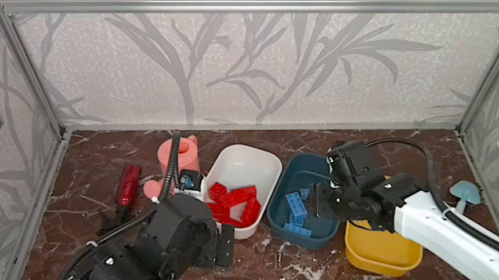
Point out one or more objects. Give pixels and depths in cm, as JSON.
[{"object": "blue lego", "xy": [297, 226], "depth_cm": 100.1}, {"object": "red handled tool", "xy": [128, 183], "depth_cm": 106.3}]
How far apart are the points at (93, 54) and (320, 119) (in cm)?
65.0
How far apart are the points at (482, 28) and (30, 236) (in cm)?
120.6
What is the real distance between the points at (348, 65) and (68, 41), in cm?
71.3
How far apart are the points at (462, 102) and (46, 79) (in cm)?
114.7
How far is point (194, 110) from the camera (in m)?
1.228
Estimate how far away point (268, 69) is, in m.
1.127
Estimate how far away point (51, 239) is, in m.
1.005
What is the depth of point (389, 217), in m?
0.609
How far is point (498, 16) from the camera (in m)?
1.012
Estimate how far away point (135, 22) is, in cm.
101.9
